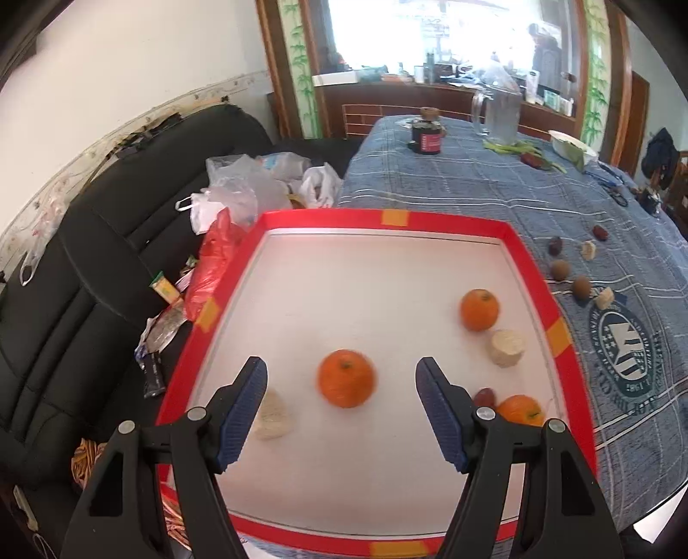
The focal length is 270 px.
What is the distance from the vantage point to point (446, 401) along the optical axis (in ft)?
0.258

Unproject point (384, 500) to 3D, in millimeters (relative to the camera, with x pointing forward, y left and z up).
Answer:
(108, -23, -112)

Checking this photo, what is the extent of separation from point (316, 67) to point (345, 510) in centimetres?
143.0

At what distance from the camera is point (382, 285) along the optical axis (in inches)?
8.42

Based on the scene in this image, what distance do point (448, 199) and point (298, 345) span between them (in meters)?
0.269

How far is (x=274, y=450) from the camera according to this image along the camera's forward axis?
129 mm

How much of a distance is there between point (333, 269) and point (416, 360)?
0.107 metres

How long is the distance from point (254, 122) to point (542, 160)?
117.5 cm

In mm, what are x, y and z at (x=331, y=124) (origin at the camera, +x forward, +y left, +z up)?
(1146, 51, 839)

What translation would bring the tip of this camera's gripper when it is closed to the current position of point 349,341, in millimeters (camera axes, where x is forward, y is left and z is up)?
(49, -5, 0)

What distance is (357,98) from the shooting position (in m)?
0.973

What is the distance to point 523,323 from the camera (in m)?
0.179

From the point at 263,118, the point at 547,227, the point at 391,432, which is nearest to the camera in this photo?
the point at 391,432

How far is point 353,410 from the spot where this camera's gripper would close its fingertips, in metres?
0.040

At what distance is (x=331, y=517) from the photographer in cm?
10.2

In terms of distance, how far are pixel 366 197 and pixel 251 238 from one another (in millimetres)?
159

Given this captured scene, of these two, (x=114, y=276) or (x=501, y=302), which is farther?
(x=114, y=276)

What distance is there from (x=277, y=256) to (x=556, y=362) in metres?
0.257

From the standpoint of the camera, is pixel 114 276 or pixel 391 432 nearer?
pixel 391 432

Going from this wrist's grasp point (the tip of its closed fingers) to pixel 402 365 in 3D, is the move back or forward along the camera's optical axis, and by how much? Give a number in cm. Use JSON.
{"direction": "forward", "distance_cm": 3.4}

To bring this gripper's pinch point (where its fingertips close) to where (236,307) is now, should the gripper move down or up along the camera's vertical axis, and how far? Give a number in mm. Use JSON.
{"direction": "up", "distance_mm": 21}

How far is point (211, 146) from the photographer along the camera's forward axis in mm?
855

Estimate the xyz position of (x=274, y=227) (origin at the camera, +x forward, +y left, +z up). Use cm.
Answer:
(27.0, 7.1, 6.7)

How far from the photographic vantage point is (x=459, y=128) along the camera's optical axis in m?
0.532

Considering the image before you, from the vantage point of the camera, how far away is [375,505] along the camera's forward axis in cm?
10.6

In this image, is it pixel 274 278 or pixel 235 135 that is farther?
pixel 235 135

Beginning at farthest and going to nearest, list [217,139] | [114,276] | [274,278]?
[217,139] > [114,276] > [274,278]
